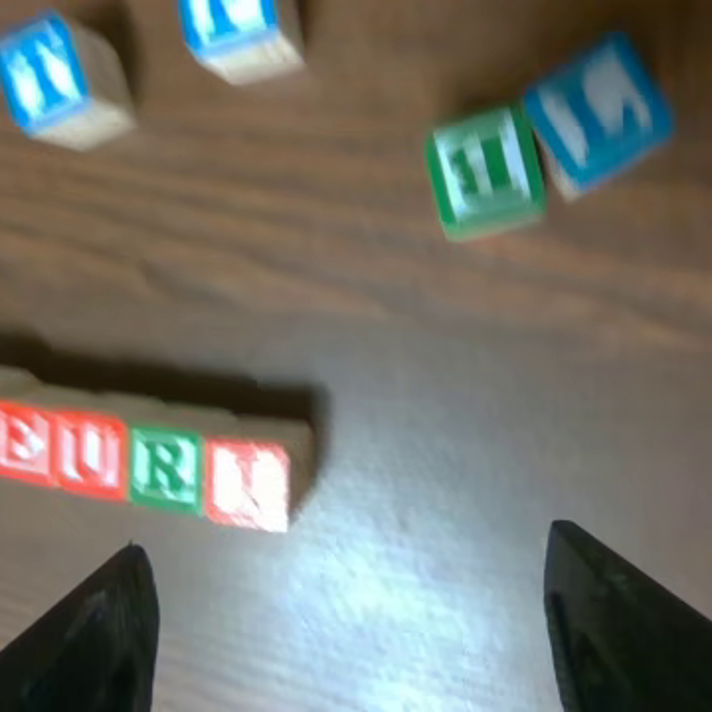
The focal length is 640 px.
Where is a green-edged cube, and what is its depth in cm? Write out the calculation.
Location: (483, 155)
Endpoints: (472, 117), (500, 230)
Size in pixels = √((500 - 472)² + (230 - 117)²) = 116 px
Physical size ≈ 3.3 cm
Depth = focal length · physical size / size in pixels = 640 · 3.3 / 116 = 18.2 cm
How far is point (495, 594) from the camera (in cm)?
23.3
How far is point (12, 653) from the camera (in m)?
0.07
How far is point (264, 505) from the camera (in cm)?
21.8
